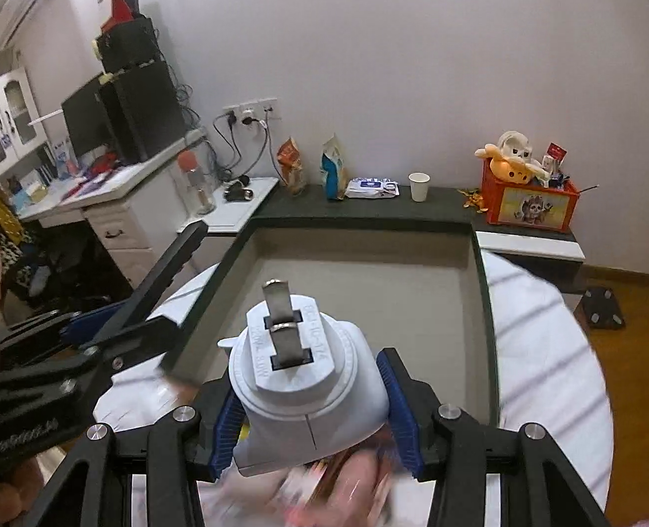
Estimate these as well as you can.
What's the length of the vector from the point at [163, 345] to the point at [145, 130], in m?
1.132
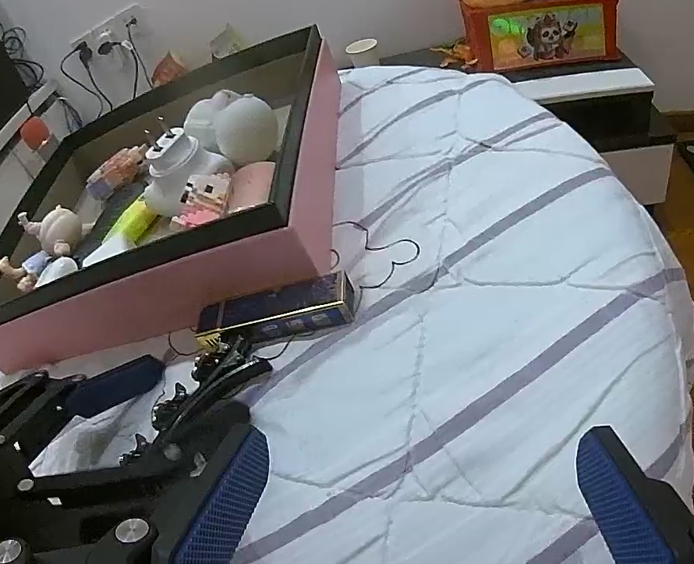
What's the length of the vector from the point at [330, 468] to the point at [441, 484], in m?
0.044
